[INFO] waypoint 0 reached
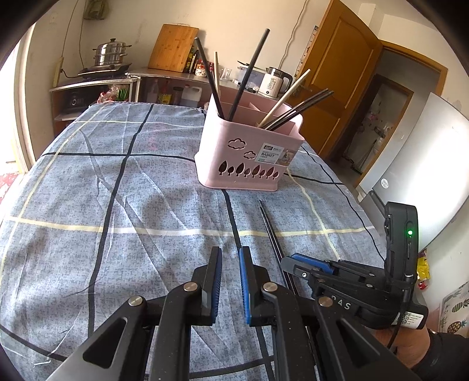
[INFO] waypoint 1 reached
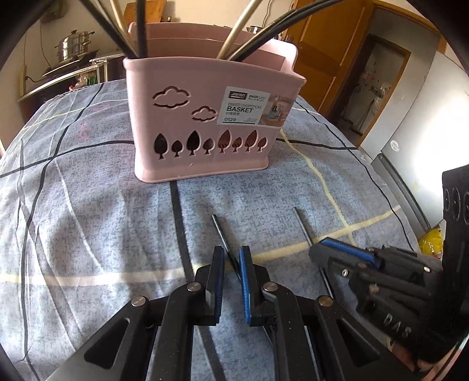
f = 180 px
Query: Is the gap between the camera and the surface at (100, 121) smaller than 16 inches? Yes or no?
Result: Yes.
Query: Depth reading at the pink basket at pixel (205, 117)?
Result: 4.9 inches.
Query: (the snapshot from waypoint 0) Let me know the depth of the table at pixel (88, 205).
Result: 7.0 inches.
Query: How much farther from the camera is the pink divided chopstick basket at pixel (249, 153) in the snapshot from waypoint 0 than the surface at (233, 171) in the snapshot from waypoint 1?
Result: 2.7 inches.
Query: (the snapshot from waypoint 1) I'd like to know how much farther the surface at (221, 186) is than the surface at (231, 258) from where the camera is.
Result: 1.5 inches.
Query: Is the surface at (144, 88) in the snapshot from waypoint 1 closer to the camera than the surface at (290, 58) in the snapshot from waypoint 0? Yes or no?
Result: Yes.
